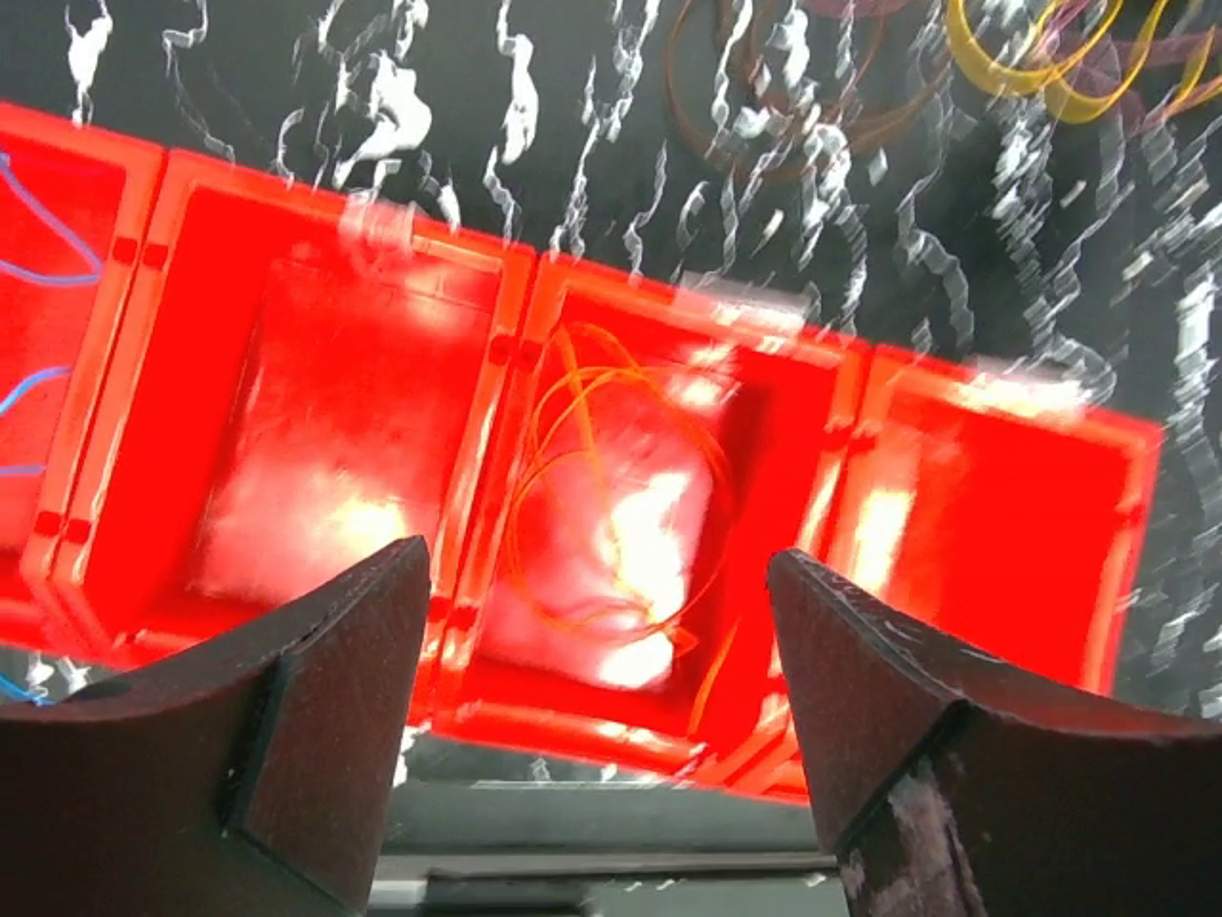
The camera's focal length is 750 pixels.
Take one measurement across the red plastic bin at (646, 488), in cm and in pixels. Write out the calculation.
Actual size ≈ 17.2 cm
Edges: (583, 756), (708, 301)
Apparent size = sqrt((708 - 583)^2 + (756 - 301)^2) = 472 px
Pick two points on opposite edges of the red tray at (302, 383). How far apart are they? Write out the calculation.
Actual size ≈ 11.6 cm
Edges: (106, 392), (472, 487)
Apparent size = sqrt((472 - 106)^2 + (487 - 392)^2) = 378 px
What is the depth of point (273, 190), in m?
0.237
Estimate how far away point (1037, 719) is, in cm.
6.7
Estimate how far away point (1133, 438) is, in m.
0.274
